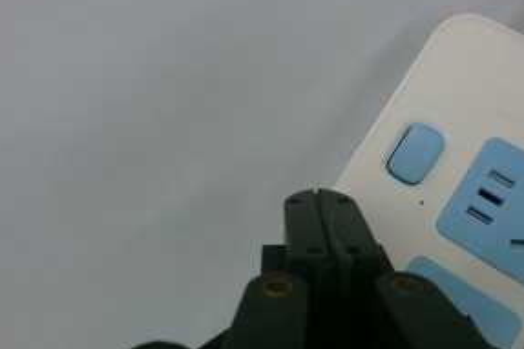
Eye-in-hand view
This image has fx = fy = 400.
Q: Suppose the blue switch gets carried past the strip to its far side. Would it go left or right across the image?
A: right
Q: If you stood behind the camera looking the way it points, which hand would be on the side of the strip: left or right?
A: right
